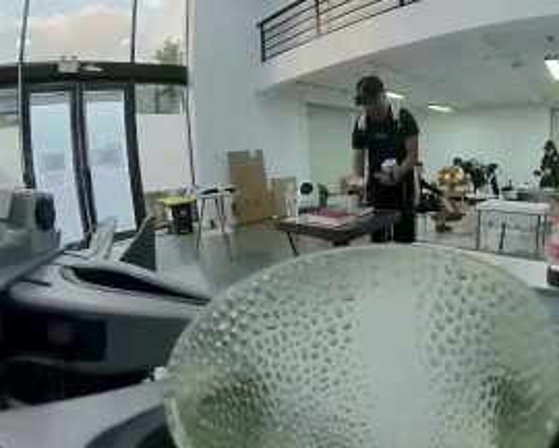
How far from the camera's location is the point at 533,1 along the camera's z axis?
1.868m

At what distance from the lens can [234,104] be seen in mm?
5546

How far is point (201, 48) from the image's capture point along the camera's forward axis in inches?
199.54

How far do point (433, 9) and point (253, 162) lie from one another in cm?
379.5

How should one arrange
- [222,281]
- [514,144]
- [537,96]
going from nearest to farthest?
[222,281]
[537,96]
[514,144]

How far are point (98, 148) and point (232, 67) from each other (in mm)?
2592

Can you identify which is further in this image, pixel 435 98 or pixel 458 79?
pixel 435 98

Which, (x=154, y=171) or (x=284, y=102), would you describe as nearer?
(x=154, y=171)

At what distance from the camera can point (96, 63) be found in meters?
4.431

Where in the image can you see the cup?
(367, 407)

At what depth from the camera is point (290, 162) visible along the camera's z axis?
631.7 cm

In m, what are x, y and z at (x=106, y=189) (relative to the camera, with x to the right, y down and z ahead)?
(-2.734, -0.522, 4.900)

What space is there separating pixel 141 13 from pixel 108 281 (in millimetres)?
6093

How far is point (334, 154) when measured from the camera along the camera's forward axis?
22.399ft

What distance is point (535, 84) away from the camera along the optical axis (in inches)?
152.68

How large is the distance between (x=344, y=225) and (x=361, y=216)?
0.202 metres

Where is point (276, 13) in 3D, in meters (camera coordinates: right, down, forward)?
(-0.225, -3.632, 4.958)

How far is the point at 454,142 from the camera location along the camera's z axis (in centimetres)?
590.6
